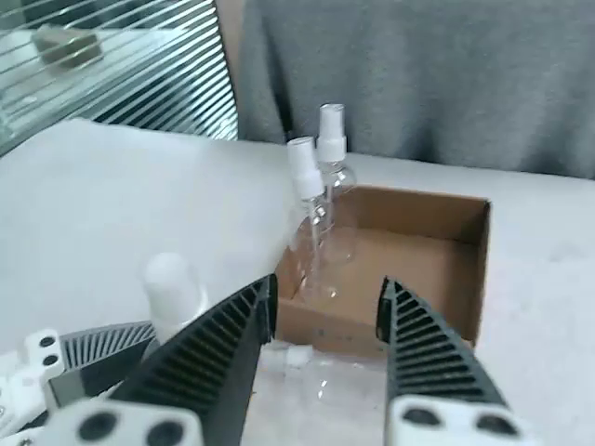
Pixel 327,264 is at a depth of 16.7 inches.
In this image, the depth of pixel 472,248 is roughly 16.8 inches.
As for pixel 274,169 and pixel 470,321, the farther away is pixel 274,169.
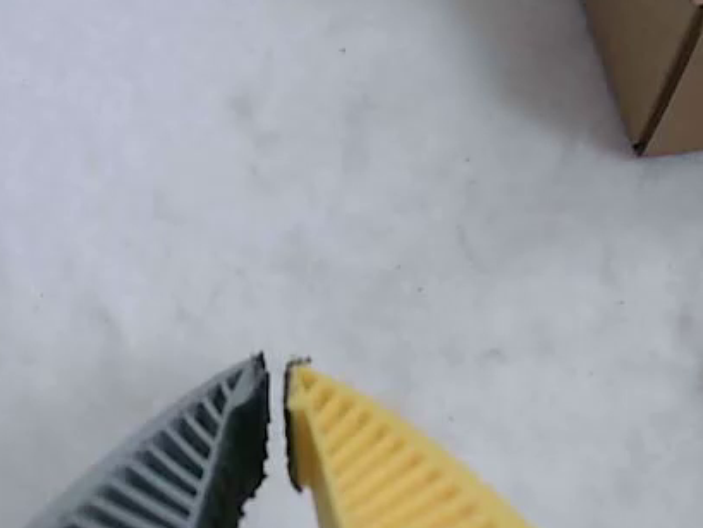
Pixel 423,386 is at a depth of 7.4 inches.
In this image, the depth of pixel 54,380 is roughly 7.6 inches.
As for pixel 540,253 and pixel 268,7, the farther away is pixel 268,7.
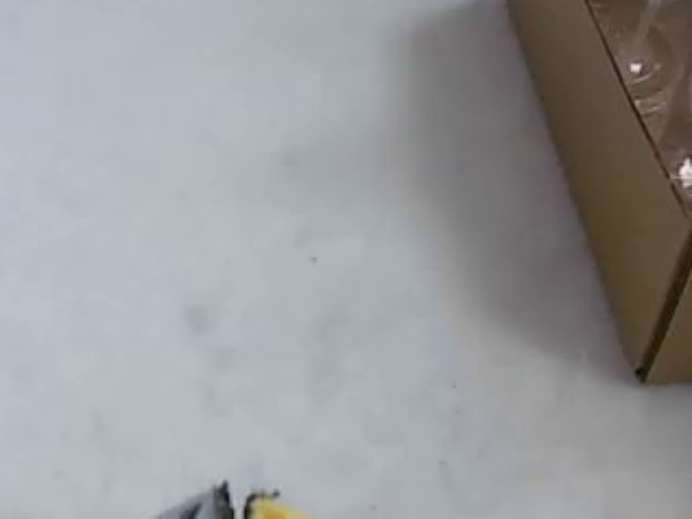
Pixel 210,44 is at a depth of 14.9 inches.
In this image, the depth of pixel 411,18 is roughly 15.1 inches.
As for pixel 204,90 and pixel 610,258, the farther away is pixel 204,90.
